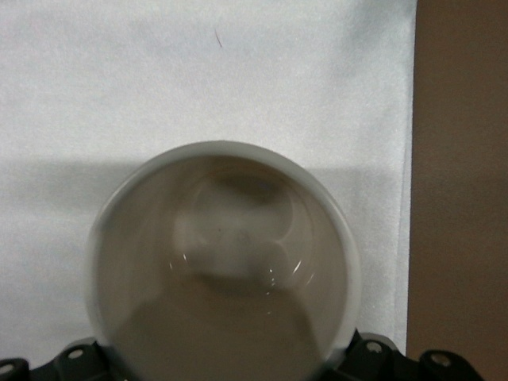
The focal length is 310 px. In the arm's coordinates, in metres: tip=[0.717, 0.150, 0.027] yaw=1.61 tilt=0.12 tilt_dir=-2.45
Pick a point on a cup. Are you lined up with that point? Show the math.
Cup: pixel (223, 277)
Spot straight below the gripper: (235, 302)
Error right in the image ~ -0.008 m
Error up in the image ~ 0.012 m
Image right, in the arm's axes = (cos(yaw), sin(yaw)) = (cos(1.61), sin(1.61)) = (-0.039, 0.999)
Image up, in the arm's axes = (-sin(yaw), cos(yaw)) = (-0.999, -0.039)
Move = error right * image right + error up * image up = -0.008 * (-0.039, 0.999) + 0.012 * (-0.999, -0.039) = (-0.012, -0.008) m
New position = tip + move = (0.717, 0.150) + (-0.012, -0.008) = (0.705, 0.142) m
Distance to move = sqrt((-0.012)**2 + (-0.008)**2) = 0.014 m
Lined up (within 0.02 m)? 0.014 < 0.02, so yes
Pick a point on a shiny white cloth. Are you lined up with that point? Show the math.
Shiny white cloth: pixel (112, 83)
Spot straight below the gripper: (235, 302)
Error right in the image ~ -0.077 m
Error up in the image ~ 0.127 m
Image right, in the arm's axes = (cos(yaw), sin(yaw)) = (cos(1.61), sin(1.61)) = (-0.039, 0.999)
Image up, in the arm's axes = (-sin(yaw), cos(yaw)) = (-0.999, -0.039)
Move = error right * image right + error up * image up = -0.077 * (-0.039, 0.999) + 0.127 * (-0.999, -0.039) = (-0.124, -0.082) m
New position = tip + move = (0.717, 0.150) + (-0.124, -0.082) = (0.593, 0.068) m
Distance to move = sqrt((-0.124)**2 + (-0.082)**2) = 0.149 m
Lined up (within 0.02 m)? 0.149 >= 0.02, so no
